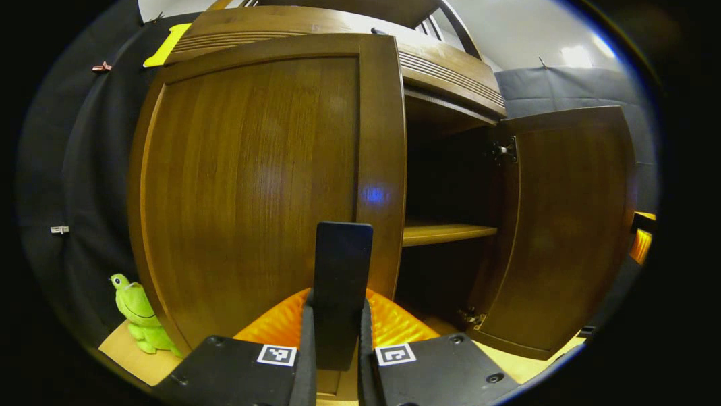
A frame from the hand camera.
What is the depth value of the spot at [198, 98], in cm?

14.3 cm.

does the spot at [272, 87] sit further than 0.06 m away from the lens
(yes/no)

Yes.

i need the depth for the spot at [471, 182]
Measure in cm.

It's about 40.9 cm away.

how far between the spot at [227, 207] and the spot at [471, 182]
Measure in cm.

roughly 43.1 cm

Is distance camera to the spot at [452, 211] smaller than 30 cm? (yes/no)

No.

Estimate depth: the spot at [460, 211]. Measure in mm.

Roughly 440 mm.

